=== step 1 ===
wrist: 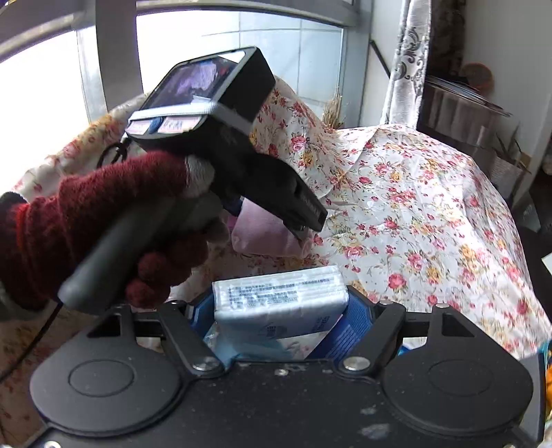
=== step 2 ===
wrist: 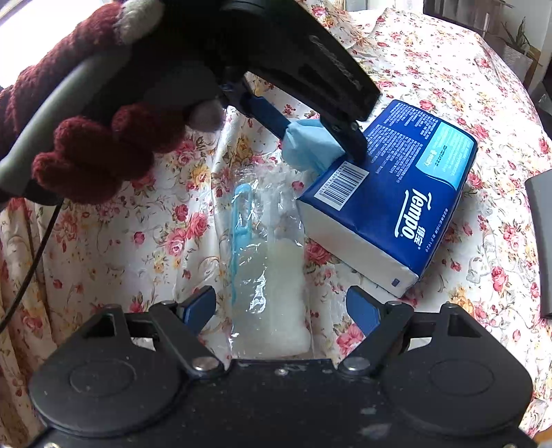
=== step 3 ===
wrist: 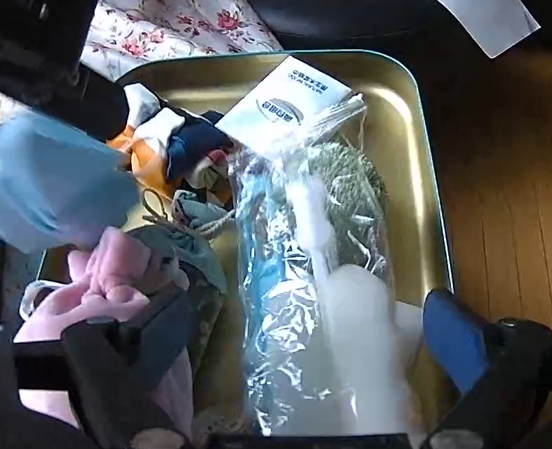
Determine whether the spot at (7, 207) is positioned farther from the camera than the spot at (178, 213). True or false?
false

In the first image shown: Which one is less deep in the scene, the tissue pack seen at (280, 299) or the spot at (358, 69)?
The tissue pack seen at (280, 299) is nearer.

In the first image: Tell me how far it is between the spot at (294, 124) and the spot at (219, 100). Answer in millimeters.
That's roughly 287 mm.

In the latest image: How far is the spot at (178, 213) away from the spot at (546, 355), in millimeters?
Estimated: 190 mm.

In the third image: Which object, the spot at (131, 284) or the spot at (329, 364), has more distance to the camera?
The spot at (131, 284), by depth.

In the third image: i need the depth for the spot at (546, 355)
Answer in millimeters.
80 mm or so.

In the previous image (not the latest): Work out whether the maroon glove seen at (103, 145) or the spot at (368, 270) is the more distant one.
The spot at (368, 270) is the farther one.

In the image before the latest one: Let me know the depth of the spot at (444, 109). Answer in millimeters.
Its depth is about 271 mm.

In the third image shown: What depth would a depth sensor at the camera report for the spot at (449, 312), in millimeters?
Somewhere near 112 mm.

